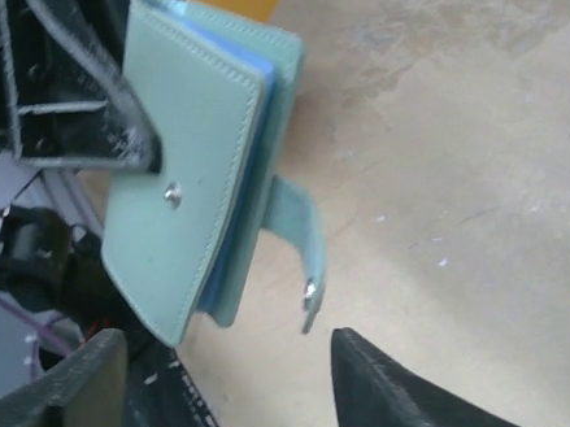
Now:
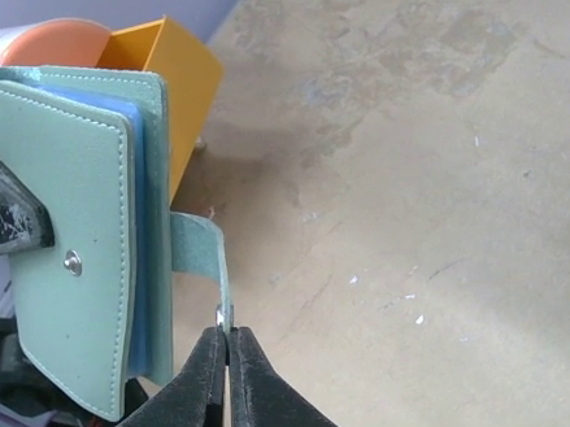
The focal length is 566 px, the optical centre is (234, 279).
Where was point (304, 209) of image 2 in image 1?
[339, 147]
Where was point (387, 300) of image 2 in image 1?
[413, 241]
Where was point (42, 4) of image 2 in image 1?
out of view
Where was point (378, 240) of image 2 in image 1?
[411, 183]
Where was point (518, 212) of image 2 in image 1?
[559, 169]
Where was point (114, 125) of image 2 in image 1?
moved
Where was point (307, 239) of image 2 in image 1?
[338, 175]
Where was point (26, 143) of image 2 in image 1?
moved
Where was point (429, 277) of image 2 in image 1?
[458, 222]
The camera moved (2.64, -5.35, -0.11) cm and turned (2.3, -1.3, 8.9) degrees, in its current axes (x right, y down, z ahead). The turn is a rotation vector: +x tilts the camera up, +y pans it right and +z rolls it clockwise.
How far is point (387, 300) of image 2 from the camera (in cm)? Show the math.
Match in image 1: (413, 241)
Lens distortion: small
With the camera's turn undone = (413, 241) rotated by (-2.3, 1.3, -8.9) degrees = (420, 235)
Shift in y = 235 - 300 = -65 px
Pixels from centre = 235 - 279 = -44 px
Depth = (focal length * move down - pixels from centre * move ahead) / shift = (566 * (-5.35) - (-44) * (-0.11)) / (-65) = (-3028.1 - 4.84) / (-65) = -3032.94 / (-65) = 46.7 cm
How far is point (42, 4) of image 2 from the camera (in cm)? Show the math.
Match in image 1: out of view, so can't triangulate
Depth: about 67.4 cm
